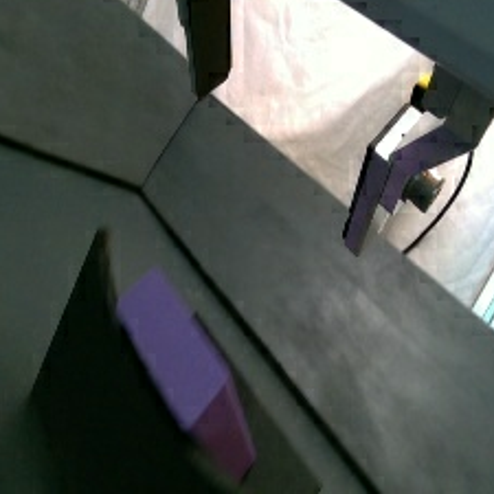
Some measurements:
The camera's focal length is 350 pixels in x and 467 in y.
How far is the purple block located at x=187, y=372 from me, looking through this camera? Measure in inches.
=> Looks like 4.9 inches.
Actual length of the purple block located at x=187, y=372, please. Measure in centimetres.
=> 10.4 centimetres.
